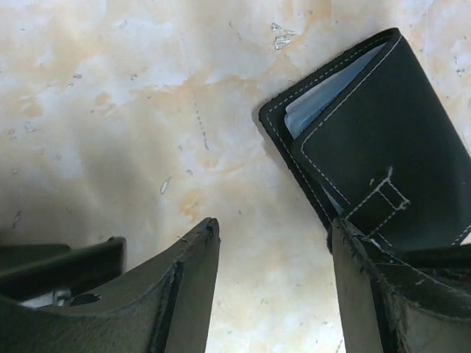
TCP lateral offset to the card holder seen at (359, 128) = 3.9cm to the right
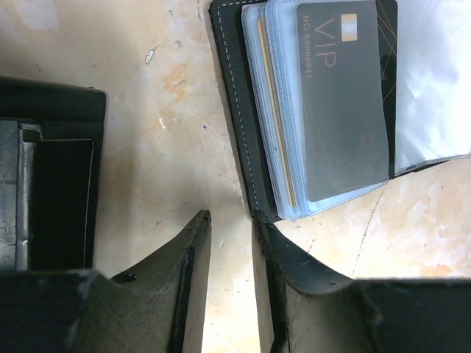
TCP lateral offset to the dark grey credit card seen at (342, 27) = 4.8cm to the right
